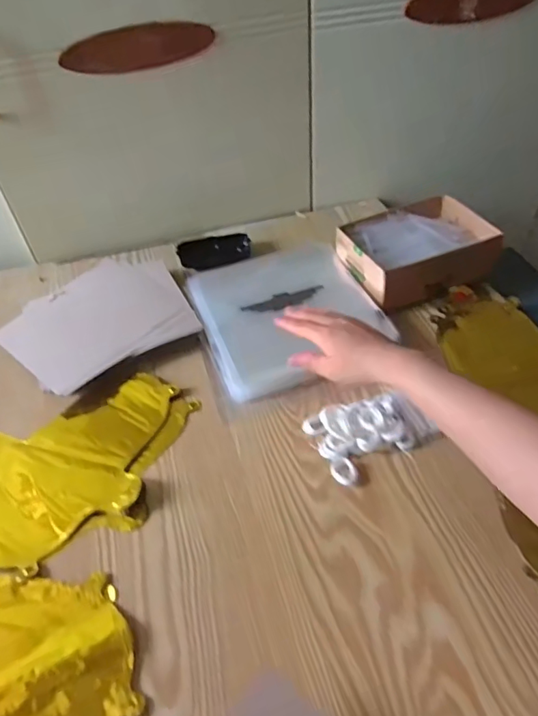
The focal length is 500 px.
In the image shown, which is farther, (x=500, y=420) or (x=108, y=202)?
(x=108, y=202)

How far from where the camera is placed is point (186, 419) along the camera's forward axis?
577mm

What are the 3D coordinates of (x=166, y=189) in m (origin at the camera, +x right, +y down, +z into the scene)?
(-0.155, -0.255, 0.761)

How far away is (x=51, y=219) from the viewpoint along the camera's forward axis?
719mm

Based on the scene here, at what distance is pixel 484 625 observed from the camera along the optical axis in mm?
417

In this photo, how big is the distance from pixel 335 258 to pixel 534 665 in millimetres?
526

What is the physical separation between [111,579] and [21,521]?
0.117 meters

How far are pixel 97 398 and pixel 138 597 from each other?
0.797ft

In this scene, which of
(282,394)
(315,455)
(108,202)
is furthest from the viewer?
(108,202)

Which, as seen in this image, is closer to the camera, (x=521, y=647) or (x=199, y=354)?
(x=521, y=647)

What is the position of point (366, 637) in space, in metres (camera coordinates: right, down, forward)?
(0.080, 0.229, 0.414)

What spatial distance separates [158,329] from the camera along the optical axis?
2.149ft

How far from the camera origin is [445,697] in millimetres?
382

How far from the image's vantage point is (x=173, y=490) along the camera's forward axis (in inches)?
20.29

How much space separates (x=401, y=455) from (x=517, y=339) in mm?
234

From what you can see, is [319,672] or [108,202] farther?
[108,202]

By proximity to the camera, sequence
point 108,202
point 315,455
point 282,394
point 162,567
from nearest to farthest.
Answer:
point 162,567, point 315,455, point 282,394, point 108,202

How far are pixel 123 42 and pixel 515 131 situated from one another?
2.448 ft

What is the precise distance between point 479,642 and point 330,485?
0.178 metres

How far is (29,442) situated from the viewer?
56.2 centimetres

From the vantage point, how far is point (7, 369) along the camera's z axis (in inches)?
25.45

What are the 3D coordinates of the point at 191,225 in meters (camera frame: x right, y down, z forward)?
(-0.123, -0.211, 0.803)

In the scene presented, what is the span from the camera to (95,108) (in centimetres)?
66.5
